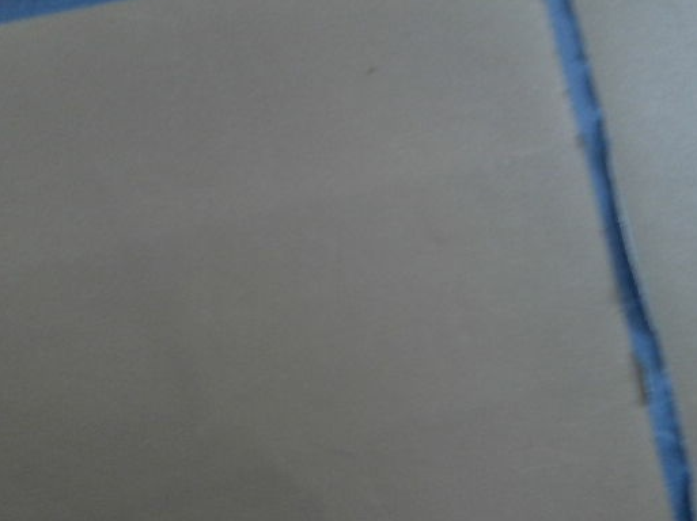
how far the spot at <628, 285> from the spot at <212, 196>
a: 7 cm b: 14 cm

b: 14 cm

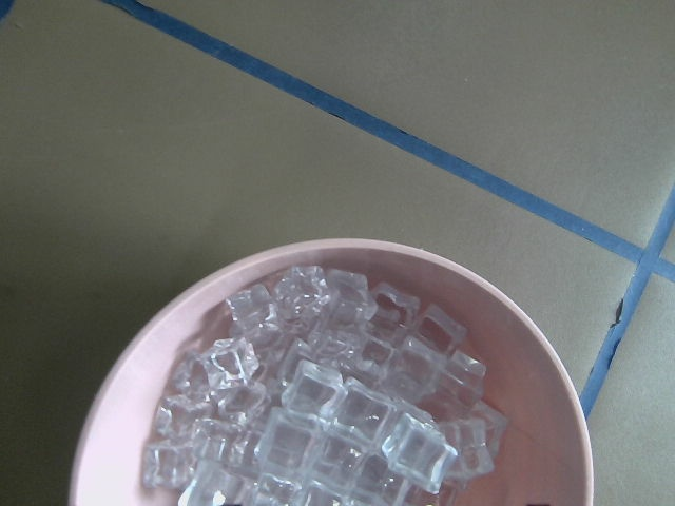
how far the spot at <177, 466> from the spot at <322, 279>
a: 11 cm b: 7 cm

a: 11 cm

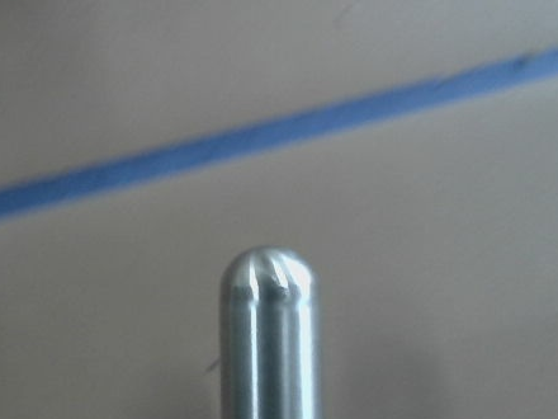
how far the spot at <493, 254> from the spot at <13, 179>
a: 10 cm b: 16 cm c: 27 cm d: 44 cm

b: 16 cm

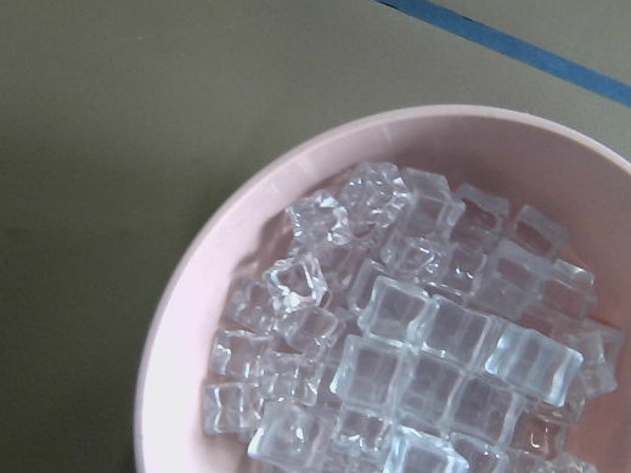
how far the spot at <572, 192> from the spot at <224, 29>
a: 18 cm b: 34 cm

a: 18 cm

